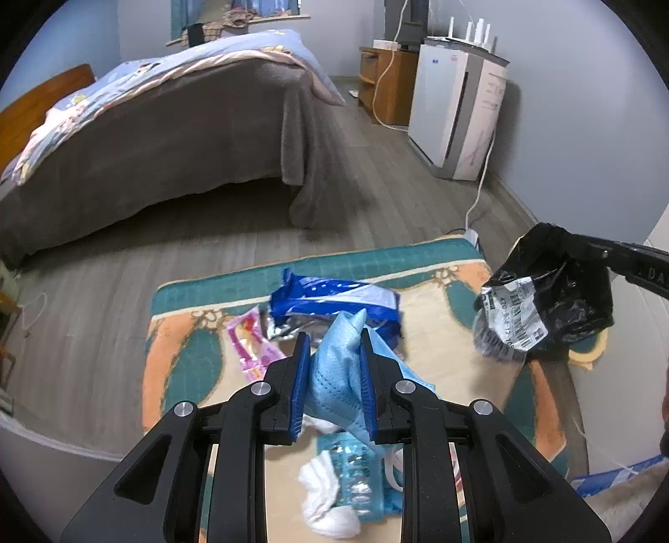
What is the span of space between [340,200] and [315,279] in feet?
1.926

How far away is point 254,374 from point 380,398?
0.223m

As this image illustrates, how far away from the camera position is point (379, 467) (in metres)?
0.184

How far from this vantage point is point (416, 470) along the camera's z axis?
43 mm

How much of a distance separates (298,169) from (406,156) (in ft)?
2.318

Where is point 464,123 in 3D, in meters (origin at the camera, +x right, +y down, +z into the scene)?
(0.500, -0.589, 0.780)

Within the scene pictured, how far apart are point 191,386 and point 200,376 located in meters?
0.018

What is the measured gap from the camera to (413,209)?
2.738 ft

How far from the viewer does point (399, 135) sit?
126.6 cm

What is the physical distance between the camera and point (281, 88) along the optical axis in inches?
18.63

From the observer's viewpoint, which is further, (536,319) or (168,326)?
(168,326)

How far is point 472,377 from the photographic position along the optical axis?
0.862 feet

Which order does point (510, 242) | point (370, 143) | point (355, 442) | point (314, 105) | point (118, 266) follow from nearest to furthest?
point (355, 442) → point (314, 105) → point (118, 266) → point (510, 242) → point (370, 143)

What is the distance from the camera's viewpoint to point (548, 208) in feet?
2.190

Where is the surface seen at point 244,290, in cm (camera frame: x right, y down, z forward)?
(-11.9, 2.0, 32.4)

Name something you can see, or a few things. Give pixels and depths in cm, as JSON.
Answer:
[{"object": "light blue face mask", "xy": [337, 371], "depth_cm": 9.5}, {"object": "bag", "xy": [548, 292], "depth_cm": 16.6}]

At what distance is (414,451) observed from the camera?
0.048m

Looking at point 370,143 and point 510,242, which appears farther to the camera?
point 370,143
